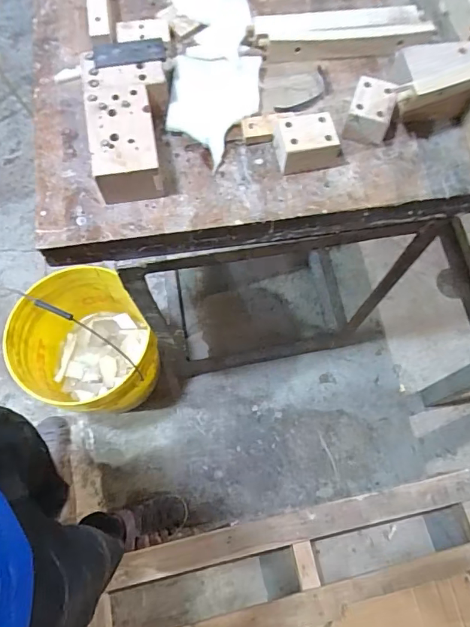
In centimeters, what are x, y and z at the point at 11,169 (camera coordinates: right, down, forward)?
(-78.0, -50.2, 156.6)

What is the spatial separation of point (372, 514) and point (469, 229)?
38.46 inches

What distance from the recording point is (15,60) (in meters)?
1.706

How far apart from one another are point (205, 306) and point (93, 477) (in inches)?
22.89

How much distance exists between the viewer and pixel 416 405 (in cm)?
129.8

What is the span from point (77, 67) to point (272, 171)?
32.3 cm

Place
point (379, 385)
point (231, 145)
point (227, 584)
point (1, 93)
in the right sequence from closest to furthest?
point (231, 145), point (227, 584), point (379, 385), point (1, 93)

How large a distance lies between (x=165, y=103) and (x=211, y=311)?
81.7 cm

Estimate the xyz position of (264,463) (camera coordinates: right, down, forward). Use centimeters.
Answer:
(8.3, 42.4, 125.6)

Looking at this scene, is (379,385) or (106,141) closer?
(106,141)

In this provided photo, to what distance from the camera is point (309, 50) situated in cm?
67.0

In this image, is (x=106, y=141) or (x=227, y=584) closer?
(x=106, y=141)

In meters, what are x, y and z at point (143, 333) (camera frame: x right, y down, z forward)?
(-0.251, 0.056, 1.228)

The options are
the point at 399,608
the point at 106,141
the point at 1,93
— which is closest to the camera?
the point at 106,141

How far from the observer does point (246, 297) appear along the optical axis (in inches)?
55.35

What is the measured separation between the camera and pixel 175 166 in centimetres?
61.5

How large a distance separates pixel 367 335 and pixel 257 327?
0.342 metres

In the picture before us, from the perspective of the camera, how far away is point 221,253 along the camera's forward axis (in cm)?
64.5

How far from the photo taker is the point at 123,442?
4.193ft

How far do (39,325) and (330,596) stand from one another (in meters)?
0.965

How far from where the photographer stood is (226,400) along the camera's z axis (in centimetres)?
130.6

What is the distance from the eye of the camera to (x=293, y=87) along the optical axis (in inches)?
26.10

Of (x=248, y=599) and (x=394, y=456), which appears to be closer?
(x=248, y=599)
